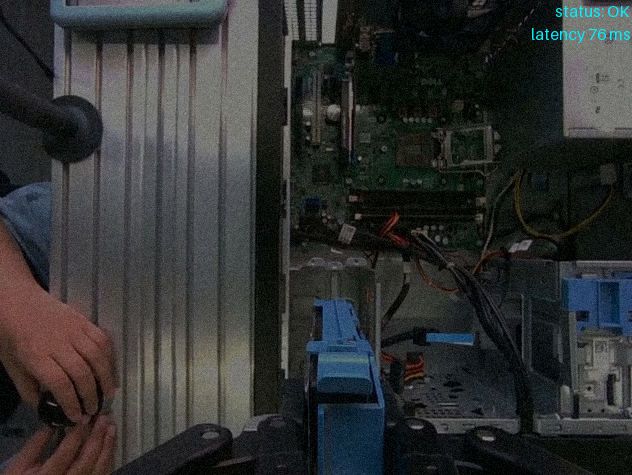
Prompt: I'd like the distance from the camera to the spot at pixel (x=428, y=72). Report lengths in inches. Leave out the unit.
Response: 18.8

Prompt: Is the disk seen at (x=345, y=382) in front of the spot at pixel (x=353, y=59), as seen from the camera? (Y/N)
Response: Y.

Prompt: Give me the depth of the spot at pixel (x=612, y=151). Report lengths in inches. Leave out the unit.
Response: 14.9

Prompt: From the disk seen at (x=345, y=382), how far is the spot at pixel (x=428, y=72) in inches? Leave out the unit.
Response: 17.7

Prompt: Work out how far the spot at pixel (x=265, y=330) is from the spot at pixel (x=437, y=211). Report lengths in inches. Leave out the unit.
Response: 10.2

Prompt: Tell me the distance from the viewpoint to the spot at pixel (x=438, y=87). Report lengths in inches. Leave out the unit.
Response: 18.8

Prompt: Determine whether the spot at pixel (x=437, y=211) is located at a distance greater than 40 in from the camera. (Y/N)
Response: N.

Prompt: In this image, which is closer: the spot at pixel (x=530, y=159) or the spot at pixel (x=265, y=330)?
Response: spot at pixel (x=265, y=330)

